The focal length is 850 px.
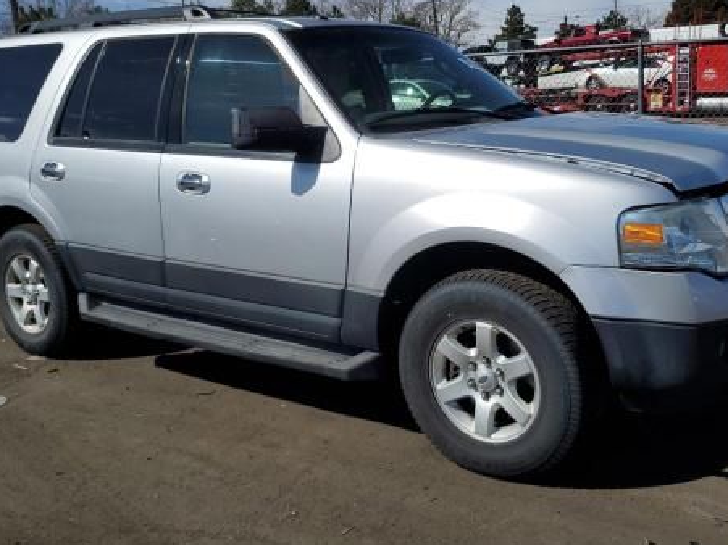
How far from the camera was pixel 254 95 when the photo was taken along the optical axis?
13.5 ft

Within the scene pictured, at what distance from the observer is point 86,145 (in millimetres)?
4710

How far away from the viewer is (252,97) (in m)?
4.12

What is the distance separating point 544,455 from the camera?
327 centimetres

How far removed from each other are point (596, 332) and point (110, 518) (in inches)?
78.8

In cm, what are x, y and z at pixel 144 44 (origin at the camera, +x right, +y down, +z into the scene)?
(-119, -124, 459)

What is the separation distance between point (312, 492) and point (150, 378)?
1835 millimetres

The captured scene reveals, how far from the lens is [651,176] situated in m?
2.99

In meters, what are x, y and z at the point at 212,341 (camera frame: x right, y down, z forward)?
(-0.74, 0.33, 4.22)

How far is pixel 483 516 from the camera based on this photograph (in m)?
3.22

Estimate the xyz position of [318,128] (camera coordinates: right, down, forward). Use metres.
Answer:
(-0.20, -0.64, 3.71)

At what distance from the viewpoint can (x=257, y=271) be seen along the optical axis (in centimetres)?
398

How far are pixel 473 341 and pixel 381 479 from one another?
704mm

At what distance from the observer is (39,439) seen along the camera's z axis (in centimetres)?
422

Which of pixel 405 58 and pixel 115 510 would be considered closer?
pixel 115 510

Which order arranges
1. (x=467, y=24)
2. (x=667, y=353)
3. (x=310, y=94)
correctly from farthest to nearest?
1. (x=467, y=24)
2. (x=310, y=94)
3. (x=667, y=353)

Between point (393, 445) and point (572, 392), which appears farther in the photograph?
point (393, 445)

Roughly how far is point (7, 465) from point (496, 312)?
234 centimetres

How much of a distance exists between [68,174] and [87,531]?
220cm

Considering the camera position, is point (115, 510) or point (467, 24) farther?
point (467, 24)

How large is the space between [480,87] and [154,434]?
2.45 meters

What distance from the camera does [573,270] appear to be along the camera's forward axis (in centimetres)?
305

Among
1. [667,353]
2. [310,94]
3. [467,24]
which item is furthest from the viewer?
[467,24]
